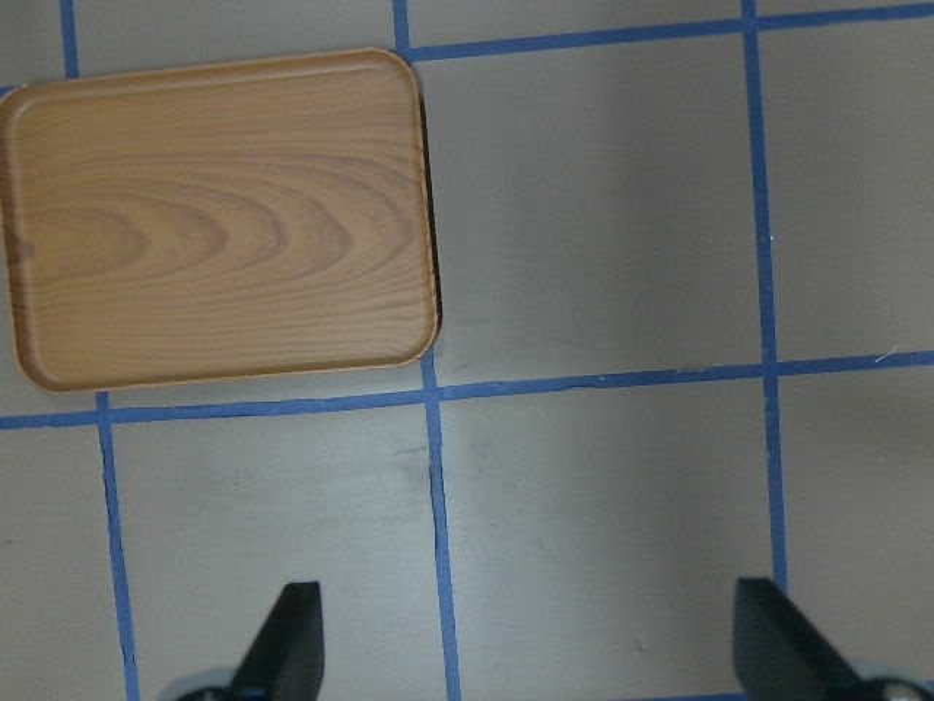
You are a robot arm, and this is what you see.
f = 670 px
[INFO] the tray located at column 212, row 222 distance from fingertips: 41.2 cm.
